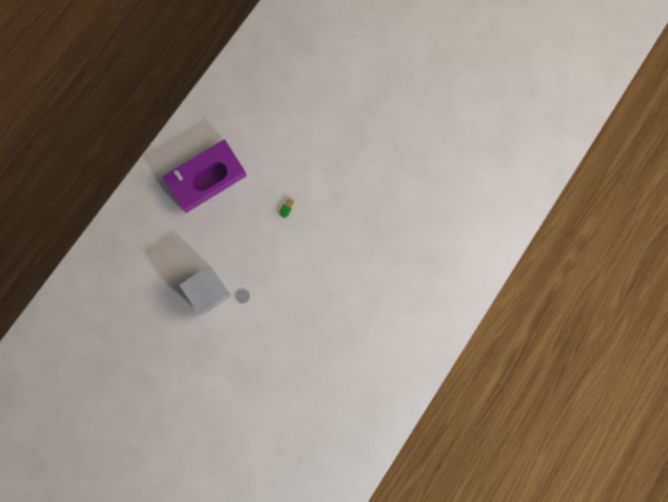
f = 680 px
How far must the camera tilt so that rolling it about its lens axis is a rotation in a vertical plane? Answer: 82 degrees.
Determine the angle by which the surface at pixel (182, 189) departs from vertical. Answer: 90 degrees.
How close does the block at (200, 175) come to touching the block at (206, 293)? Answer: 9.3 centimeters.
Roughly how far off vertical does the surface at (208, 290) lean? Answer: 90 degrees.
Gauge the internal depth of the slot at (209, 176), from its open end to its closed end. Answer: 2.7 centimeters.
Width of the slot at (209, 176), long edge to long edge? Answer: 3.0 centimeters.
